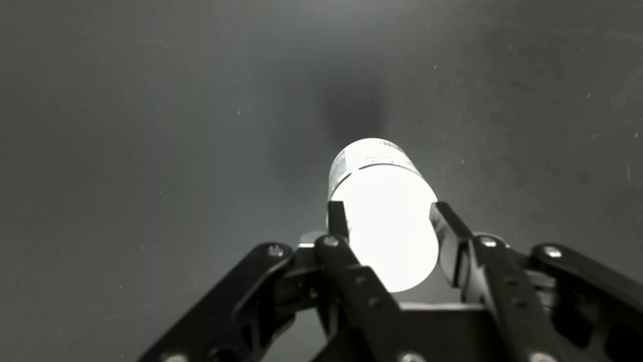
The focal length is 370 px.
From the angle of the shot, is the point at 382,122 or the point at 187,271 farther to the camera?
the point at 187,271

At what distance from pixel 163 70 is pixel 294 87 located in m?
0.122

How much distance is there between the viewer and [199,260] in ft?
1.219

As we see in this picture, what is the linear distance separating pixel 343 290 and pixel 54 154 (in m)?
0.379

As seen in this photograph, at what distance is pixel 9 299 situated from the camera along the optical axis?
0.391 metres

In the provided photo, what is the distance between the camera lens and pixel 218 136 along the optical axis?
1.140 ft

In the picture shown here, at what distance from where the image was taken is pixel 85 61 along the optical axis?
34.1 cm

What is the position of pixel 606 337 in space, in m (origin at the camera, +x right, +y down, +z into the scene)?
(0.077, 0.042, 0.101)

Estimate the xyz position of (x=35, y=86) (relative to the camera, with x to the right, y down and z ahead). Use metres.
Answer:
(-0.271, -0.091, 0.347)

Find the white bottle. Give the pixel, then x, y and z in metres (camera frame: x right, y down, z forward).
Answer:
(384,180), at (0.029, -0.001, 0.172)

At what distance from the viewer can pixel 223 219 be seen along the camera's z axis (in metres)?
0.362

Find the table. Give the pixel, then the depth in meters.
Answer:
(150, 151), 0.353 meters

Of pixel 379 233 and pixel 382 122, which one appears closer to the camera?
pixel 379 233

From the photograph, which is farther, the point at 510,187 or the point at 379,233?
the point at 510,187

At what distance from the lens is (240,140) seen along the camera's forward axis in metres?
0.347

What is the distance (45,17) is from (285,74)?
224 mm

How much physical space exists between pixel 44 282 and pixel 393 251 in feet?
1.303

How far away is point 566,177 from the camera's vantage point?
34.1 centimetres

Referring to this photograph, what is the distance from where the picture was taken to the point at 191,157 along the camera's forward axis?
352mm
